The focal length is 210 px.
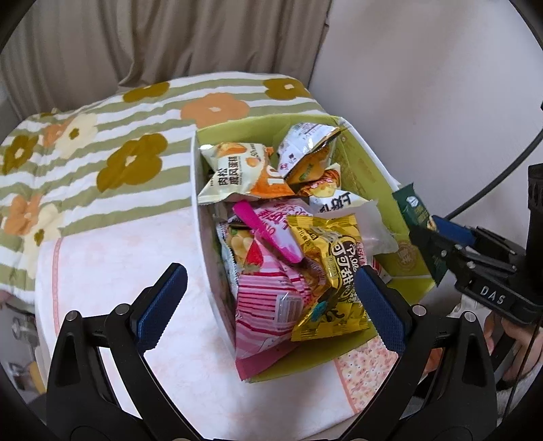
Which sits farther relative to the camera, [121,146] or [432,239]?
[121,146]

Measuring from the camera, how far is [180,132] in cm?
69.4

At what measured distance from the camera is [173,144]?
66.3 cm

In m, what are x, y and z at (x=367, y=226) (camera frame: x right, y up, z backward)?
(0.110, -0.021, -0.226)

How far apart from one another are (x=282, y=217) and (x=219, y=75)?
106.0 cm

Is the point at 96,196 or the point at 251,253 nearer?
the point at 251,253

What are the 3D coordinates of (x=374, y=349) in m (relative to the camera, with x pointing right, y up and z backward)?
(0.163, -0.226, -0.246)

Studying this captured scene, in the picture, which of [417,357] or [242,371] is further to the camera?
[242,371]

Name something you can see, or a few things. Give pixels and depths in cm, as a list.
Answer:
- striped flower bedspread [102, 153]: 59.3 cm
- pale wall [424, 85]: 50.9 cm
- gold packet [331, 268]: 16.1 cm
- pink towel [119, 265]: 26.3 cm
- pink packet [268, 305]: 15.3 cm
- green box [360, 159]: 29.8 cm

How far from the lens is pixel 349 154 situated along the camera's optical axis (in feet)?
1.041

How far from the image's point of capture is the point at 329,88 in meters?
1.026

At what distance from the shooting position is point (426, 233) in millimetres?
160

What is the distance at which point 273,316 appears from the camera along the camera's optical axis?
0.495ft

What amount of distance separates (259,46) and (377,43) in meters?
0.700

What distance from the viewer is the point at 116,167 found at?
56.8 centimetres

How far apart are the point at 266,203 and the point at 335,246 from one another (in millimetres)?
93

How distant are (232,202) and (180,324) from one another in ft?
0.622

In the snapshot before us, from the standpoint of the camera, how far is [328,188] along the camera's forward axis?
0.281 meters
